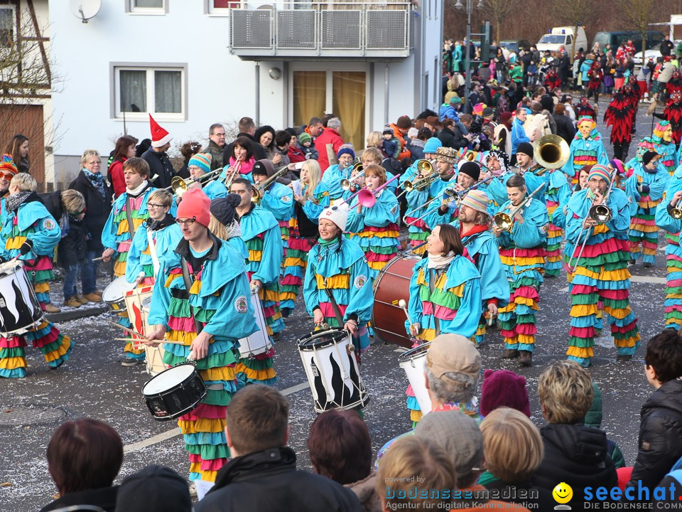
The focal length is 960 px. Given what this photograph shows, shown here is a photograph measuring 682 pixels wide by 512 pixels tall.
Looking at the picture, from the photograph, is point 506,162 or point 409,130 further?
point 409,130

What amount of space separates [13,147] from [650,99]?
33304 millimetres

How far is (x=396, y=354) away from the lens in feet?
32.3

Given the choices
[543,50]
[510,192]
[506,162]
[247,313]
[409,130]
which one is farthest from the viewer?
[543,50]

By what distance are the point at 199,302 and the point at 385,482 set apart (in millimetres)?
3052

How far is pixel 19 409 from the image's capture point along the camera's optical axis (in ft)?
27.1

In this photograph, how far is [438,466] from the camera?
345 cm

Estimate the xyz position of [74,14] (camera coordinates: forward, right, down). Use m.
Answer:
(26.12, -7.25, -6.57)

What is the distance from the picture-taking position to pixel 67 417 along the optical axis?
805 cm

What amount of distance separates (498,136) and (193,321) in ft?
37.8

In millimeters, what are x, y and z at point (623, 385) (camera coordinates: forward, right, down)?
(8910, 2613, 1193)

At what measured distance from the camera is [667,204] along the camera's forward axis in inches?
400

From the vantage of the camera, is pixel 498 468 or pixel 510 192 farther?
pixel 510 192

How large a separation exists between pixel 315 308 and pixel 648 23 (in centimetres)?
5114

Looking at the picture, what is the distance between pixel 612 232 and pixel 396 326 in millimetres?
2316

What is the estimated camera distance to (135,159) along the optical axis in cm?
959

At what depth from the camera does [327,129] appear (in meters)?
15.9

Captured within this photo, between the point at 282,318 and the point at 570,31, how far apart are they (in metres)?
45.4

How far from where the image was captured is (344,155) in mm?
12844

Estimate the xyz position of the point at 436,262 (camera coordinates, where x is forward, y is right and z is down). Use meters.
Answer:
(7.02, 0.70, 0.04)

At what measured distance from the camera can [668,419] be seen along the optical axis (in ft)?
15.2

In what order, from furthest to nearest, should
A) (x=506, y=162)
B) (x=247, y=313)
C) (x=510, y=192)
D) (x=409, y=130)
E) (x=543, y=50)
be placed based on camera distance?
(x=543, y=50) → (x=409, y=130) → (x=506, y=162) → (x=510, y=192) → (x=247, y=313)
